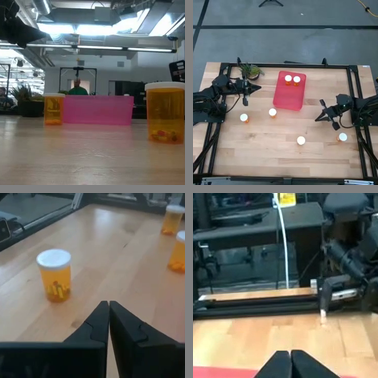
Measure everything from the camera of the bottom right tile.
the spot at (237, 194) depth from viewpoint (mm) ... 3399
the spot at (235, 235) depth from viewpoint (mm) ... 1031
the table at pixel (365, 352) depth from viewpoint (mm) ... 556
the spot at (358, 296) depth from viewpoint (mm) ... 494
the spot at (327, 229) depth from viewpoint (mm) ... 547
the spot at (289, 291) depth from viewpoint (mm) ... 835
